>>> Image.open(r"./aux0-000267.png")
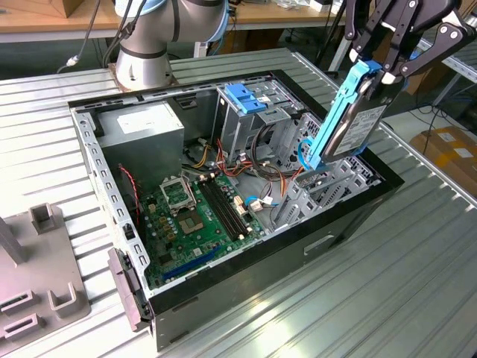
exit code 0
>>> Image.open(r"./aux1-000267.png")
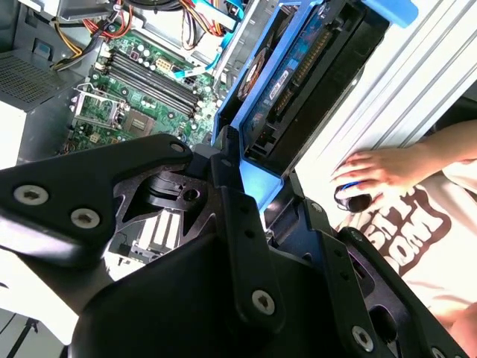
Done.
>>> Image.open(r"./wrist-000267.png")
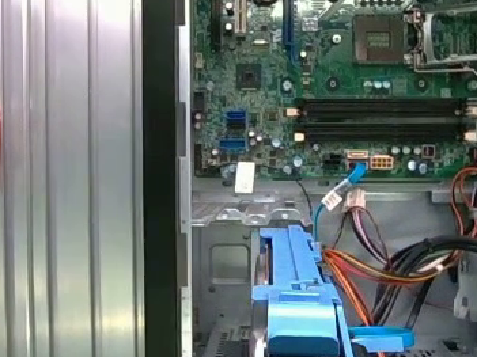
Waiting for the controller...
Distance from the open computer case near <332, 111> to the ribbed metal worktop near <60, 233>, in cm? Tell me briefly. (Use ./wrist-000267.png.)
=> About 26.7 cm apart.
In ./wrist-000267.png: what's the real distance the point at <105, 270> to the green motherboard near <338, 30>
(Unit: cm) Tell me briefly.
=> The distance is about 29.7 cm.
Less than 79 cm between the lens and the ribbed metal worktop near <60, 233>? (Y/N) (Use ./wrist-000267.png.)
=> Y.
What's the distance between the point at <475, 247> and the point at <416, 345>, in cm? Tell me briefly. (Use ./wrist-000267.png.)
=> Roughly 12.4 cm.
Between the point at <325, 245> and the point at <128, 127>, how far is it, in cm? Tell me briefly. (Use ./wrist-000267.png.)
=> 20.4 cm
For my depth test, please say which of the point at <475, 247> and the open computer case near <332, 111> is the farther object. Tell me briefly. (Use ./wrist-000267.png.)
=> I think the open computer case near <332, 111>.
